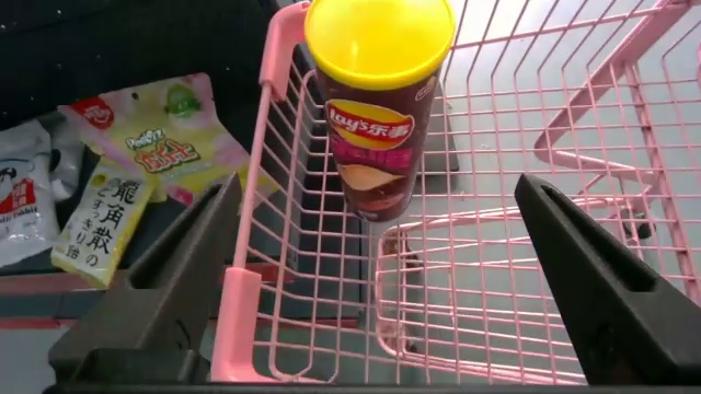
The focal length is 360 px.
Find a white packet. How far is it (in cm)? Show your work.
Position in the image: (27, 209)
Opposite edges: (29, 122), (29, 255)
Size in the image = 255 - 122 = 133 px
Physical size: about 21.2 cm
Depth = focal length * physical size / size in the image = 360 * 21.2 / 133 = 57.4 cm
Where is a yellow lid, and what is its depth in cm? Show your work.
Position in the image: (378, 39)
Opposite edges: (308, 45), (450, 45)
Size in the image = 450 - 308 = 142 px
Physical size: about 6.3 cm
Depth = focal length * physical size / size in the image = 360 * 6.3 / 142 = 16.0 cm
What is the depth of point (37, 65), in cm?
53.8
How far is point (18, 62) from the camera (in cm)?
53.2
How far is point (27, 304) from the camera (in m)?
1.036
